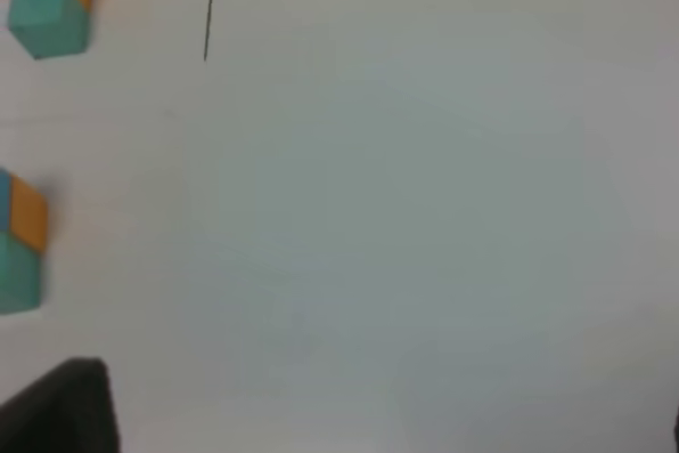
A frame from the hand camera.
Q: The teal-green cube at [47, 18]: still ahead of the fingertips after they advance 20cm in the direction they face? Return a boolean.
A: True
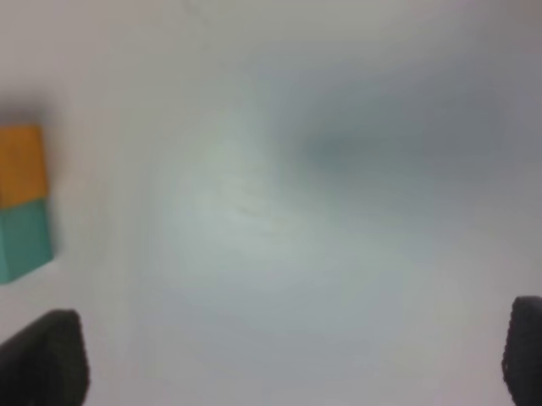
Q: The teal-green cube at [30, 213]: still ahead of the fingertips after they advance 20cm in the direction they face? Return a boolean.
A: False
